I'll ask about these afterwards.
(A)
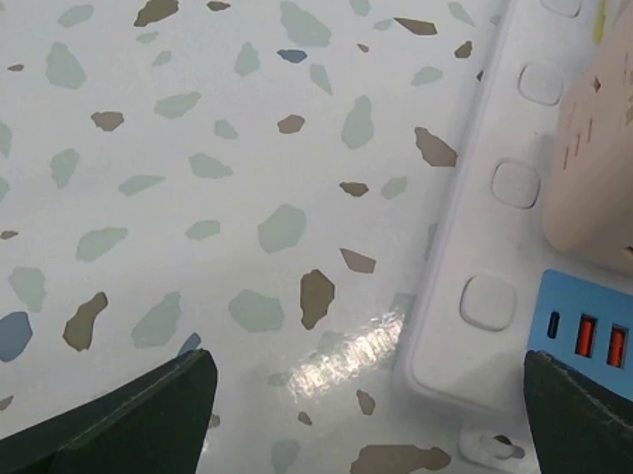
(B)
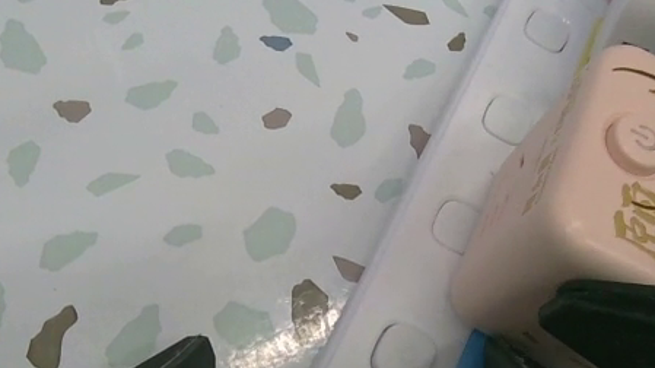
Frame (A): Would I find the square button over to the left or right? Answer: right
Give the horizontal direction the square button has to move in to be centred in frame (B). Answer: left
